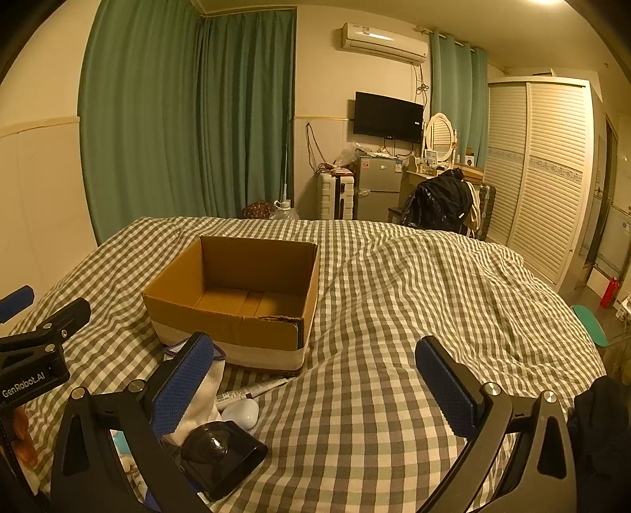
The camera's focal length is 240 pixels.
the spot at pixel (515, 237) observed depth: 1.89 m
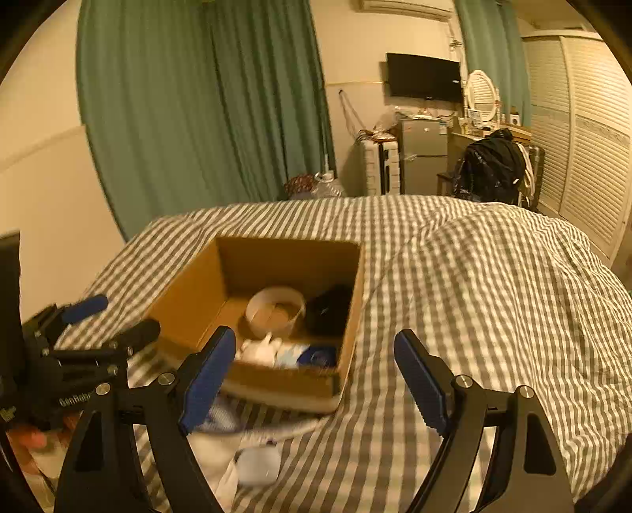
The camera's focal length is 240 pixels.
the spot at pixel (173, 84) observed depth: 1.00 m
